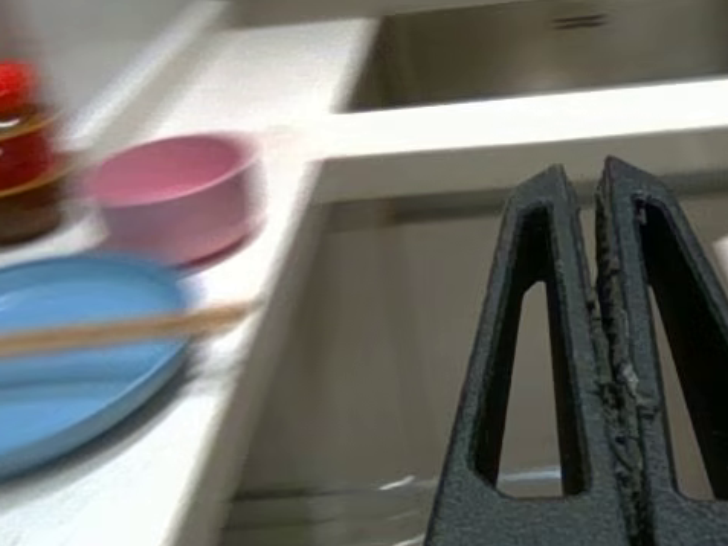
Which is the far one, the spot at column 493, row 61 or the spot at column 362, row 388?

the spot at column 493, row 61

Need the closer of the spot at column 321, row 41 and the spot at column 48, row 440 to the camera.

the spot at column 48, row 440

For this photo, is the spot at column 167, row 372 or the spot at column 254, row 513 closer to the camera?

the spot at column 167, row 372

